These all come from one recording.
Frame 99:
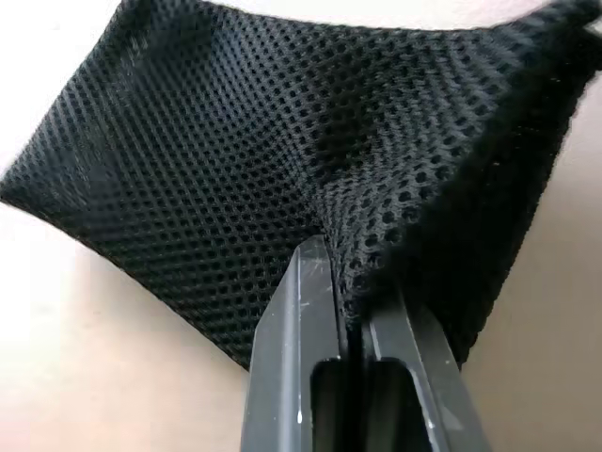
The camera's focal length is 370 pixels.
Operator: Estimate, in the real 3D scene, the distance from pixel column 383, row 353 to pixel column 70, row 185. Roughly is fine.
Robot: 108 mm
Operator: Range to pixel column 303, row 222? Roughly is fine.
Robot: 99 mm
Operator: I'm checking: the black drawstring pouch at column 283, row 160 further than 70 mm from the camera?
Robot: Yes
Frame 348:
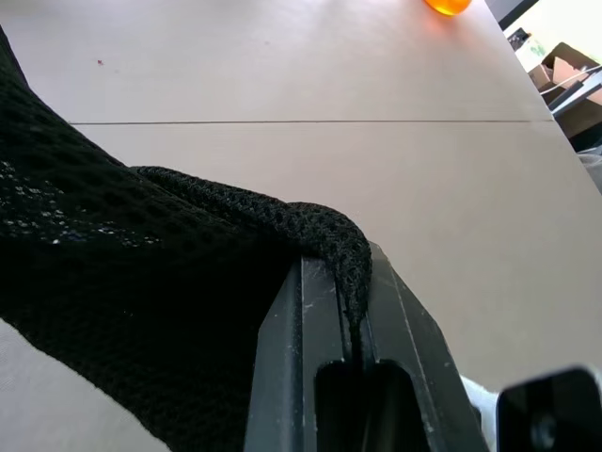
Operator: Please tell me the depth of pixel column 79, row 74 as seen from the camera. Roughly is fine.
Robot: 210 mm
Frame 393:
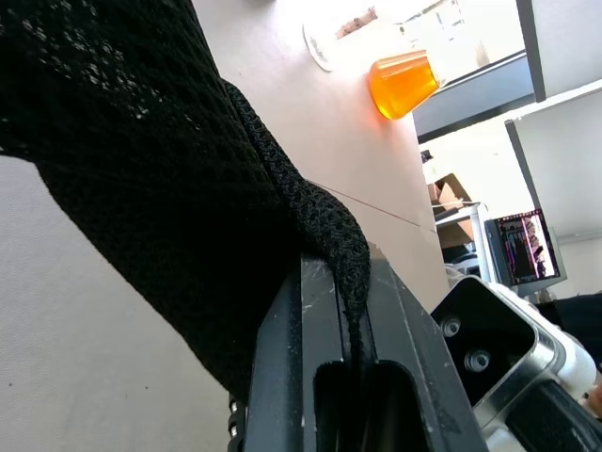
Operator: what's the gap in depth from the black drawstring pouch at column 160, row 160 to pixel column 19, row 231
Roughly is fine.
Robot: 92 mm
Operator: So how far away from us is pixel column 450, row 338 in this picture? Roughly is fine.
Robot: 142 mm
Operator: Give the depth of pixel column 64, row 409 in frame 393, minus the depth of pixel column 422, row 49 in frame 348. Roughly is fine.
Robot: -297 mm
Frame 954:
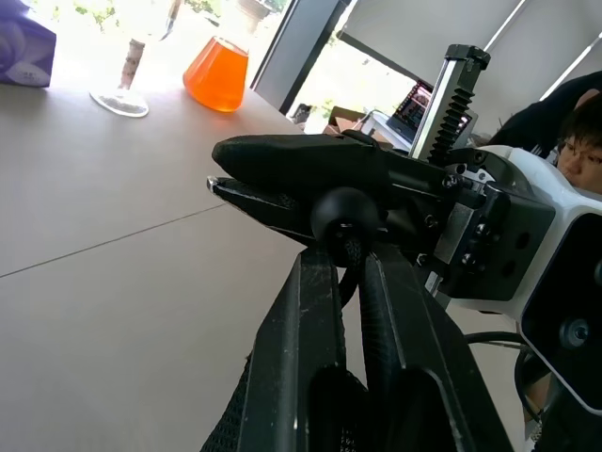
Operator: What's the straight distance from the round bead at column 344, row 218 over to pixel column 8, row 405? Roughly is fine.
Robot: 199 mm
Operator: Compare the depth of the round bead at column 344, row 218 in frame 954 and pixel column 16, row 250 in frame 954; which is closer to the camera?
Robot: The round bead at column 344, row 218 in frame 954
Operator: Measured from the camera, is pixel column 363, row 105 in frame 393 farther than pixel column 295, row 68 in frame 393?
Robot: Yes
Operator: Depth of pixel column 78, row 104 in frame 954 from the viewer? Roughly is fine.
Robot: 412 mm
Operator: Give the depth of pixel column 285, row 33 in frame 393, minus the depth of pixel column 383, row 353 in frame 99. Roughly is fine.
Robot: 346 mm
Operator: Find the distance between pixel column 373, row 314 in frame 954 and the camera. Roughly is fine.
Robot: 69 mm
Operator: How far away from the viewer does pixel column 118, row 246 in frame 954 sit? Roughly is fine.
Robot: 292 mm
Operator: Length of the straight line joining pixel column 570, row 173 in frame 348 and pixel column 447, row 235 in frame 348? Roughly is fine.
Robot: 332 mm
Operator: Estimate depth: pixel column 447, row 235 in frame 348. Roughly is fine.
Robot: 311 mm
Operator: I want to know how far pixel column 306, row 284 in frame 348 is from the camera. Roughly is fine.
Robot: 68 mm
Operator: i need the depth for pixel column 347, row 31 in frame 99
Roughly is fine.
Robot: 101 mm
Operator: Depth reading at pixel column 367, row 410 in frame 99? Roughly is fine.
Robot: 60 mm
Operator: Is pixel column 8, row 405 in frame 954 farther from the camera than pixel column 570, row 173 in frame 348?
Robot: No
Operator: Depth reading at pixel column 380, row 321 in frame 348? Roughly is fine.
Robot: 63 mm
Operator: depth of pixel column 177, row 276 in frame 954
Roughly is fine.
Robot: 298 mm
